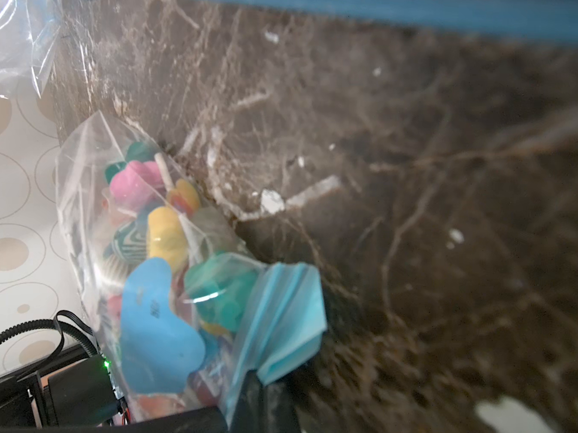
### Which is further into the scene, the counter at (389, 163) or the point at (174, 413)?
the point at (174, 413)

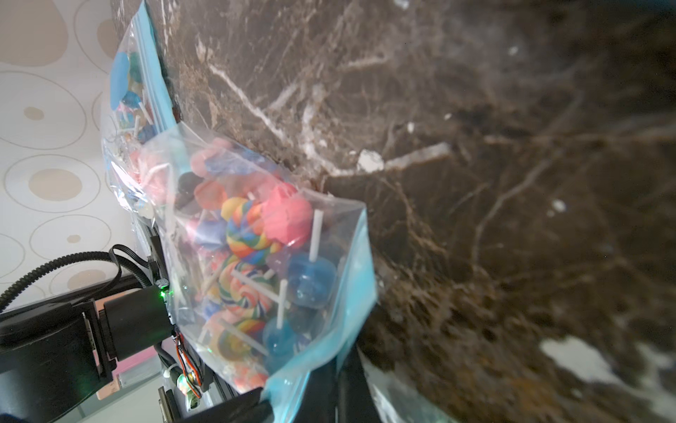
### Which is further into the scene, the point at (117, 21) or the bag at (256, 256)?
the point at (117, 21)

